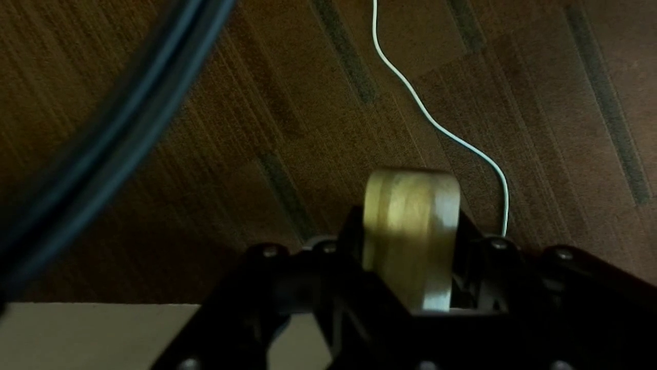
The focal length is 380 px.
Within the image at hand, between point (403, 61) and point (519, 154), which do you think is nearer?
point (403, 61)

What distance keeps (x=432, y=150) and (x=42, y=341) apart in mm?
891

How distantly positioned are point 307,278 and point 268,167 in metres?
0.855

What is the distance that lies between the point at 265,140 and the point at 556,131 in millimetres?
798

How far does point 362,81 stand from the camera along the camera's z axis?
96.3 cm

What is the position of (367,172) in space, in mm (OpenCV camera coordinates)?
(96, -35, 992)

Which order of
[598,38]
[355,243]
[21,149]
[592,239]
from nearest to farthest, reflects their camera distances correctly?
[355,243] < [21,149] < [598,38] < [592,239]

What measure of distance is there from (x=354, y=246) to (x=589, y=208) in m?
1.209

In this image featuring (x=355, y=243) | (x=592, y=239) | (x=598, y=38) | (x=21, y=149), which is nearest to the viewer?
(x=355, y=243)

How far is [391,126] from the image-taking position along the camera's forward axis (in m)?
0.986

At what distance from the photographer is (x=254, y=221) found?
96.7cm

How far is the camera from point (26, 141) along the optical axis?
87.8 cm

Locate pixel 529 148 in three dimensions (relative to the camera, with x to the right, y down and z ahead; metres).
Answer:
(0.550, -0.102, 1.044)

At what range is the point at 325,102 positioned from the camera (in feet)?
3.140

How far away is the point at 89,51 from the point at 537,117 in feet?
3.751

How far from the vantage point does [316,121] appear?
37.79 inches

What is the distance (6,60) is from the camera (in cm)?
85.2

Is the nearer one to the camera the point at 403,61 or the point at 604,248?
the point at 403,61

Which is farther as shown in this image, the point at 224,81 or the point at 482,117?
the point at 482,117

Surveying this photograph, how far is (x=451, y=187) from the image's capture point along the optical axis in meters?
0.135

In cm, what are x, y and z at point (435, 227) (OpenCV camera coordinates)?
(3.6, 1.5, 13.2)

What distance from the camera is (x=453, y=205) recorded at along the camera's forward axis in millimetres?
134

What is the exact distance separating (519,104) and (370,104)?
41.3 centimetres
